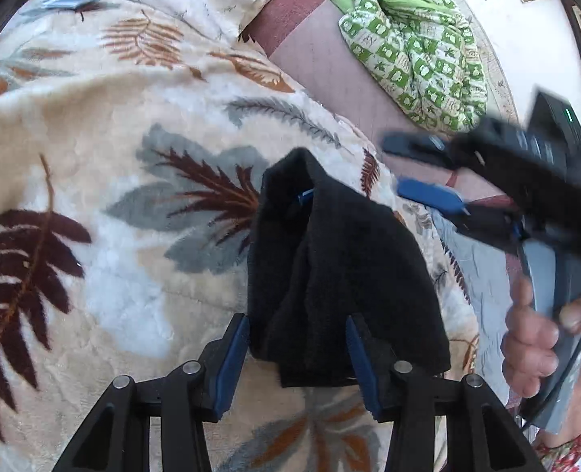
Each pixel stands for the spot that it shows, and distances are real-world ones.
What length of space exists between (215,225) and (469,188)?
929 millimetres

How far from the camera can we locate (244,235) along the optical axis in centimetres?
17.1

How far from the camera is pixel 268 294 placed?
0.421 feet

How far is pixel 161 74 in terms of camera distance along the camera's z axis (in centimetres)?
16.8

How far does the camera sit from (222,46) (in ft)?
0.938

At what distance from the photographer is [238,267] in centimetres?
15.4

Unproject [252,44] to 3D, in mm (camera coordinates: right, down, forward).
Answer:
(-75, -366, 364)

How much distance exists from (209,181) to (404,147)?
0.432 ft

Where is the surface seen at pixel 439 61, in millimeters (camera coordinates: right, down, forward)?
(293, -360, 339)

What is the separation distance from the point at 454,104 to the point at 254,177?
18.14 inches

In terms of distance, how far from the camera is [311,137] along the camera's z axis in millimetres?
328

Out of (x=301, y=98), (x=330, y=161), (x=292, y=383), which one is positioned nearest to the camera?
(x=292, y=383)

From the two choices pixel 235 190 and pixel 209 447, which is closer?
pixel 209 447

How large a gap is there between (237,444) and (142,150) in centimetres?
18.7

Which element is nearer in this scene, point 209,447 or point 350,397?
point 209,447

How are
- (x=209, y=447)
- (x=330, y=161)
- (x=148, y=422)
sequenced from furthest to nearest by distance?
(x=330, y=161), (x=209, y=447), (x=148, y=422)

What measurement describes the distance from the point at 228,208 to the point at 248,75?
0.806 feet

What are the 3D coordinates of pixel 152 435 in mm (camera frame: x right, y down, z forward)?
(-63, 86, 70)

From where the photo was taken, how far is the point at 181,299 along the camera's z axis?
4.58 inches

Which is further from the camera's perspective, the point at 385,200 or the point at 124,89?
the point at 385,200

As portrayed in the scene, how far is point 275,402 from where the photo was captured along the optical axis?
0.122 metres

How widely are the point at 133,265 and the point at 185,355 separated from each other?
0.052m

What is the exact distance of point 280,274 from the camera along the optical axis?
0.437 feet
